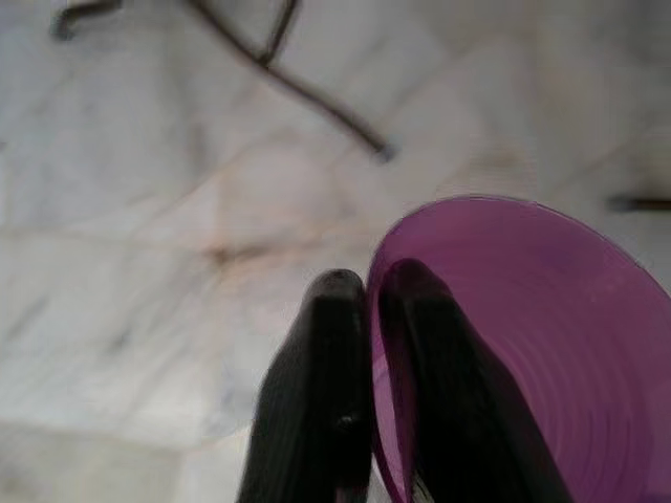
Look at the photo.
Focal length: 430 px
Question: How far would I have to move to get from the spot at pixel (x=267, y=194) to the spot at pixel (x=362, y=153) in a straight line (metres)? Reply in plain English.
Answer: As the crow flies, the spot at pixel (x=267, y=194) to the spot at pixel (x=362, y=153) is 0.184 meters.

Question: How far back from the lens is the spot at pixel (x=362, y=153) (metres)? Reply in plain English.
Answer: The camera sees the spot at pixel (x=362, y=153) at a depth of 0.765 meters.

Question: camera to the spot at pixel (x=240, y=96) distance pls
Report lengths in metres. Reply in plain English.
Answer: The camera is separated from the spot at pixel (x=240, y=96) by 0.793 meters.

